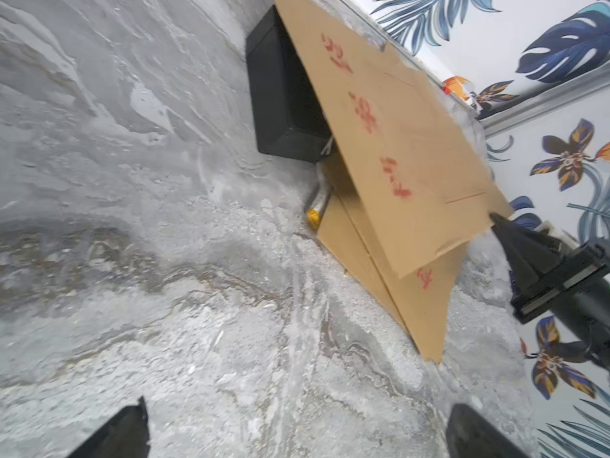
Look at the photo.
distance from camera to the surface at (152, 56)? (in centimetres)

23.3

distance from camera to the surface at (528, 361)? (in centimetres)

63.9

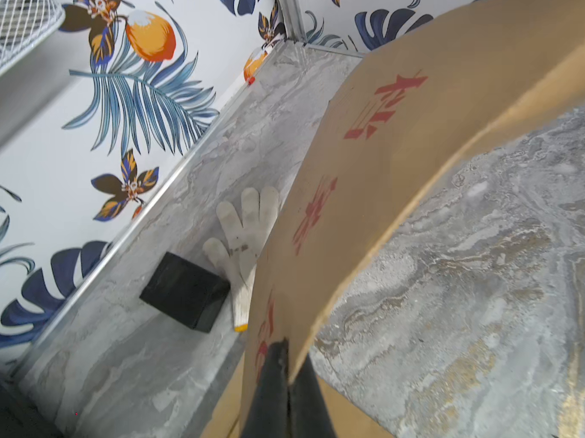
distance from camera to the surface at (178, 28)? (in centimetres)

46.3

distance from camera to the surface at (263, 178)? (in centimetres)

49.7

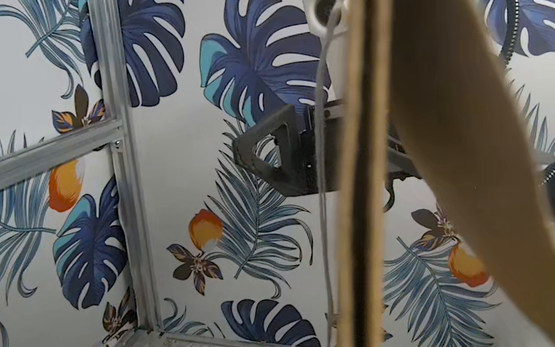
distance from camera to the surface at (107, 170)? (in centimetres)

89.2

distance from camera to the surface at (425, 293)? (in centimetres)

79.8

